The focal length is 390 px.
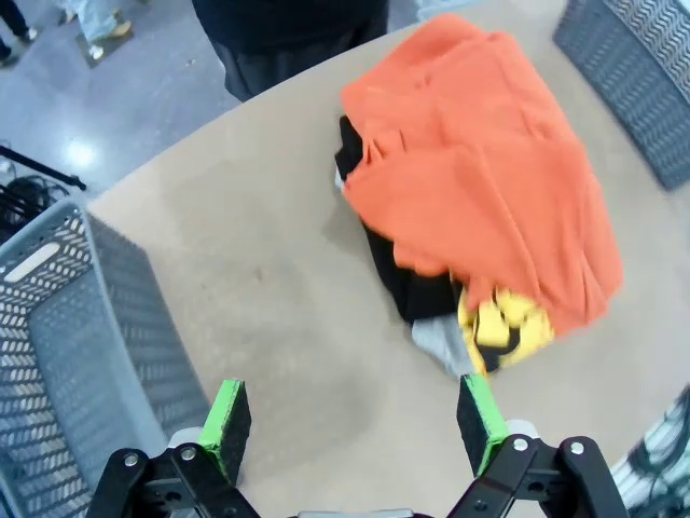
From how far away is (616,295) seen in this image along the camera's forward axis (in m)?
0.371

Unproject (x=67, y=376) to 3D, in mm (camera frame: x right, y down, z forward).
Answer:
(-323, 135, 361)

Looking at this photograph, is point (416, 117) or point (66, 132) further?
point (66, 132)

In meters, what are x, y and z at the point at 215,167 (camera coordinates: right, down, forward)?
(-0.142, -0.103, 0.409)

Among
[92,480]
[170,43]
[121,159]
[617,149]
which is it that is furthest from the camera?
[170,43]

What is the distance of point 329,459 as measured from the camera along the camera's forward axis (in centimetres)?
34.7

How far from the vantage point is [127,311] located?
0.285m

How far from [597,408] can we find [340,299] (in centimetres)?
31.6

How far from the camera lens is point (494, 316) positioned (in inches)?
10.24

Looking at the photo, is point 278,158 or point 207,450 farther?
point 278,158

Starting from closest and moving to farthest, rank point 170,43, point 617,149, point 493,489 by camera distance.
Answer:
point 493,489, point 617,149, point 170,43

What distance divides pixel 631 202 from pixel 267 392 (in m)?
0.482

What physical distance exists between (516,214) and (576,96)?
0.319 meters

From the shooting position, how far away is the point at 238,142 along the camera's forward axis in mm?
415

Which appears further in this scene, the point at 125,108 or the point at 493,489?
the point at 125,108

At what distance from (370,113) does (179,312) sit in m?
0.270

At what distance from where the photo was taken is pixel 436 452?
0.346m

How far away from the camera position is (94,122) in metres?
1.424

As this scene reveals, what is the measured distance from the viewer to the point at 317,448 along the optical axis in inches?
13.77

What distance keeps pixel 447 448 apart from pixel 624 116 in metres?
0.472

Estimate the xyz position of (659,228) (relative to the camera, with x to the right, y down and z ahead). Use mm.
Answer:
(411, -42, 385)

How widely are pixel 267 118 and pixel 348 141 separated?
134mm

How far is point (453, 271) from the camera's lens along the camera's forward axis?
0.934 feet
